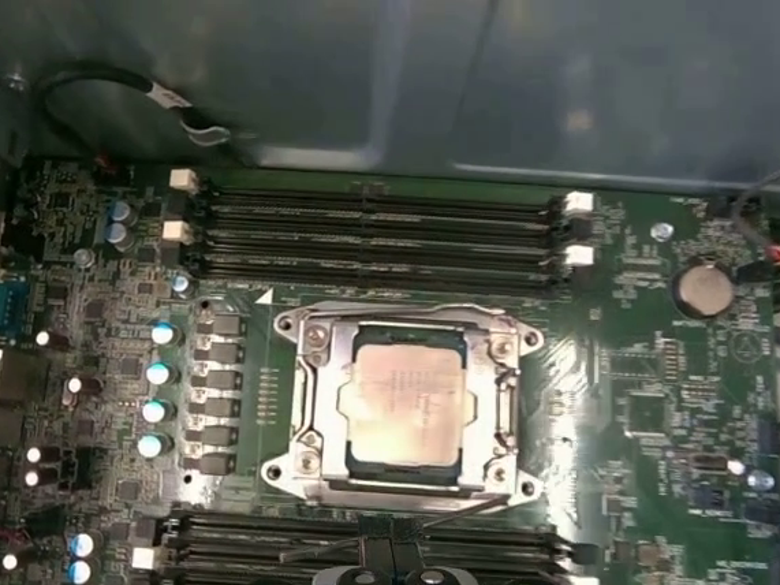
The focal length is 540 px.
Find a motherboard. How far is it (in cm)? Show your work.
Location: (286, 354)
Opposite edges: (25, 408), (774, 407)
Size in pixels = sqrt((774 - 25)^2 + (408 - 407)^2) = 749 px
Physical size: about 28.9 cm
Depth = focal length * physical size / size in pixels = 540 * 28.9 / 749 = 20.8 cm
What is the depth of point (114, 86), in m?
0.172
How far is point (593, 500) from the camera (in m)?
0.202
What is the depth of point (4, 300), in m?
0.204
